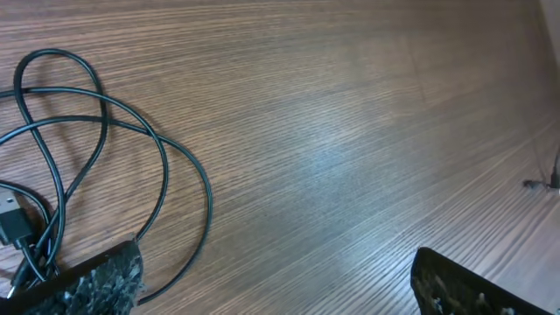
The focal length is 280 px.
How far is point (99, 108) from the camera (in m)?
0.194
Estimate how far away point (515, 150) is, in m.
0.471
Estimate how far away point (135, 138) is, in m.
0.202
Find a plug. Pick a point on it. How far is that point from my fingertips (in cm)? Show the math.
Where the fingertips would meet: at (277, 258), depth: about 9.5 cm
Plug: at (16, 230), depth: about 15.8 cm
Ahead = object depth - fingertip depth = 15.8 - 9.5 = 6.3 cm
Right of the fingertips: about -14.8 cm
Down from the fingertips: about 0.7 cm
Distance = sqrt(ahead^2 + right^2 + down^2) = sqrt(6.3^2 + (-14.8)^2 + 0.7^2) = 16.1 cm
